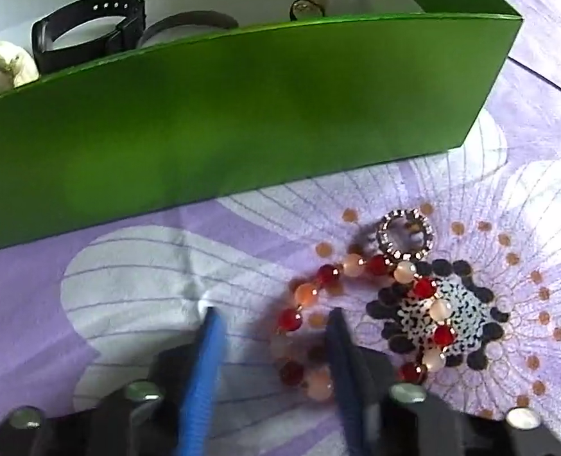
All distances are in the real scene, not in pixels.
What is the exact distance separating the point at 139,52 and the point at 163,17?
6.33 inches

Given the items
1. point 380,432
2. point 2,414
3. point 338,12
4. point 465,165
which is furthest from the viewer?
point 338,12

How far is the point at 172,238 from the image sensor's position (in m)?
0.14

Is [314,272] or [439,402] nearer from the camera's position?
[439,402]

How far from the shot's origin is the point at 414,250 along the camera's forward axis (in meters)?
0.14

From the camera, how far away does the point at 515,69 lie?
20.6 cm

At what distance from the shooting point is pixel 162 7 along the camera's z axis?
0.22 meters

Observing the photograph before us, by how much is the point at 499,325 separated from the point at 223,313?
102 mm

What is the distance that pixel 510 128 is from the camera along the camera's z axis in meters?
0.18

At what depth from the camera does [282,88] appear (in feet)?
0.36

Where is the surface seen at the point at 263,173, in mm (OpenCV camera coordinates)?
(-6, -20, 147)

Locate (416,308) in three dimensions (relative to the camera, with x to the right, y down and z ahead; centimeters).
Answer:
(4.9, 2.9, 13.4)

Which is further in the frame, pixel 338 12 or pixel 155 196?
pixel 338 12

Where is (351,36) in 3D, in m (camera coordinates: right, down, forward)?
(0.020, -0.053, 0.099)

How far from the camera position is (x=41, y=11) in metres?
0.22

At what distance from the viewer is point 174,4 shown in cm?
22.3

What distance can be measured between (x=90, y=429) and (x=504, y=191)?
0.584ft

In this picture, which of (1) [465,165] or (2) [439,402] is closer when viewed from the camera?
(2) [439,402]

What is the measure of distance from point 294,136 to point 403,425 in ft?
0.32

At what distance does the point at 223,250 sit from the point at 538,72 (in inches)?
9.14

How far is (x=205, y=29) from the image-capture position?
8.12 inches

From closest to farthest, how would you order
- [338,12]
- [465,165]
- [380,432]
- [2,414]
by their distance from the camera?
[380,432], [2,414], [465,165], [338,12]

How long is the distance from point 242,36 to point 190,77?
18mm
